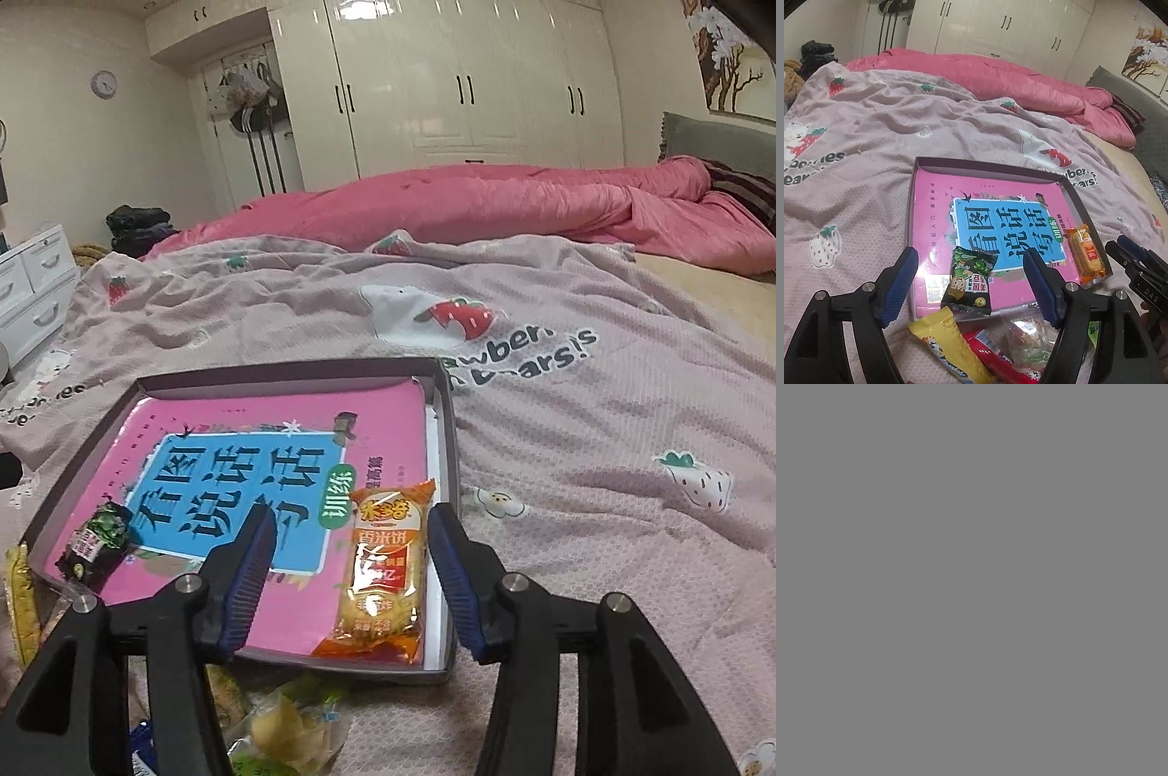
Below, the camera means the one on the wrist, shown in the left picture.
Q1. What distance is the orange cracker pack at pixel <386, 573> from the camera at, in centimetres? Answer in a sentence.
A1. The z-distance from the camera to the orange cracker pack at pixel <386, 573> is 15.0 centimetres.

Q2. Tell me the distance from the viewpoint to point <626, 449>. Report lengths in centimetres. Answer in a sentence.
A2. The camera sees point <626, 449> at a depth of 20.6 centimetres.

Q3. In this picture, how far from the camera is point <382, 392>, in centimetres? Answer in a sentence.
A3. The range from the camera to point <382, 392> is 29.5 centimetres.

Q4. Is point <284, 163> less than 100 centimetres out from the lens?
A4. no

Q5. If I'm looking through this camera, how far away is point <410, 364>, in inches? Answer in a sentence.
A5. Point <410, 364> appears at a camera distance of 11.5 inches.

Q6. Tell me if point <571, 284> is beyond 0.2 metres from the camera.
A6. yes

